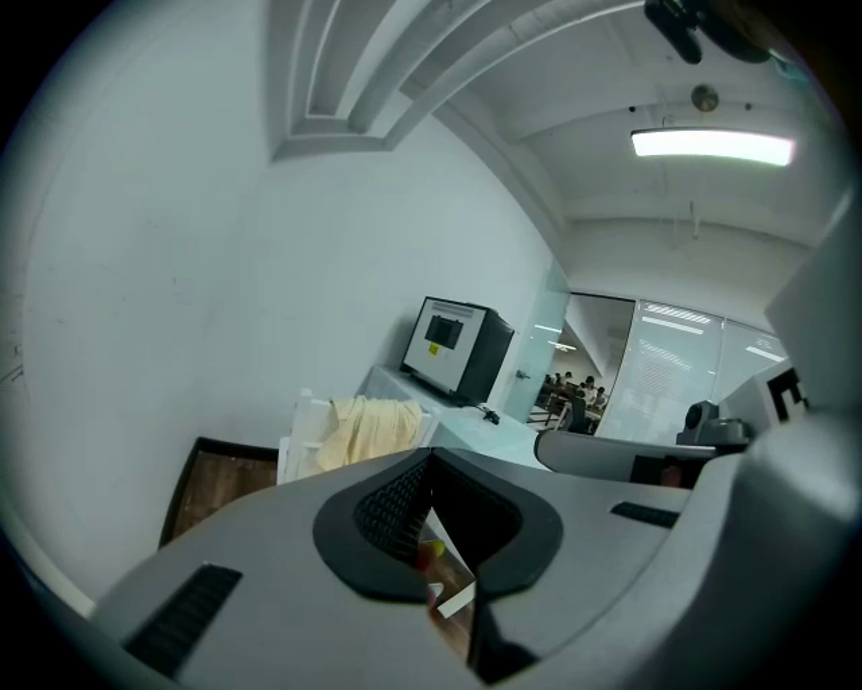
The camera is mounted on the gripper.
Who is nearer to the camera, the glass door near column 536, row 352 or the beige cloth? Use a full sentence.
Between the beige cloth and the glass door near column 536, row 352, the nearer to the camera turns out to be the beige cloth.
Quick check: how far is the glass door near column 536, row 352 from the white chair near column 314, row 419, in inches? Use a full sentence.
Measured in 3D, the distance from the glass door near column 536, row 352 to the white chair near column 314, row 419 is 96.3 inches.
